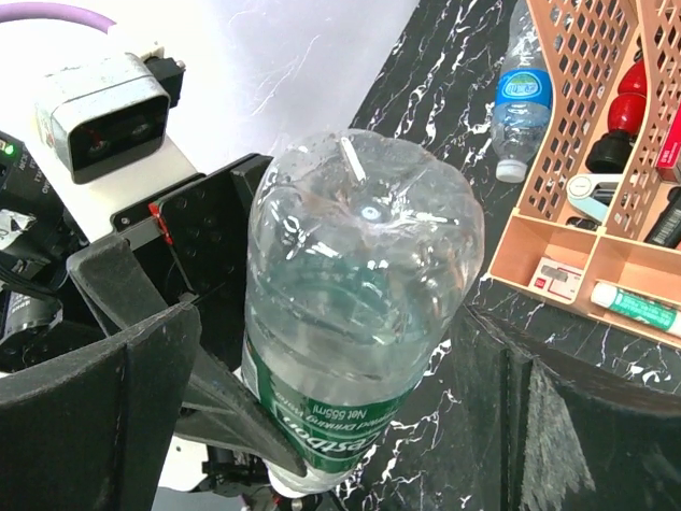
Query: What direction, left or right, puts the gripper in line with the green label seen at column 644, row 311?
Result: Right.
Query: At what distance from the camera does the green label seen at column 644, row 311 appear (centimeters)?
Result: About 37.1 centimeters.
